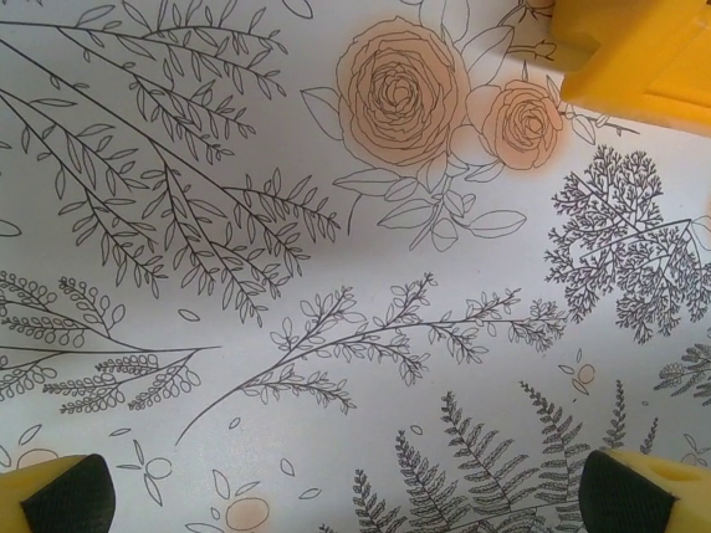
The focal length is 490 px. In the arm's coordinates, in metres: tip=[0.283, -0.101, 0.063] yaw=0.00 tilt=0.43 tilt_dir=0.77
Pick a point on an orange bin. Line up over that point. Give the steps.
Orange bin: at (655, 50)
Going straight down, the gripper lands at: (289, 391)
Error right in the image: about 0.079 m
Error up in the image: about 0.087 m
Image right, in the arm's axes = (cos(yaw), sin(yaw)) = (cos(0.00), sin(0.00)) = (1.000, 0.000)
Image up, in the arm's axes = (-sin(yaw), cos(yaw)) = (0.000, 1.000)
Move = error right * image right + error up * image up = 0.079 * (1.000, 0.000) + 0.087 * (0.000, 1.000) = (0.079, 0.087) m
New position = tip + move = (0.283, -0.101) + (0.079, 0.087) = (0.362, -0.014) m
Distance to move = sqrt(0.079^2 + 0.087^2) = 0.118 m
Lined up before moving (within 0.02 m)? 0.118 >= 0.02, so no
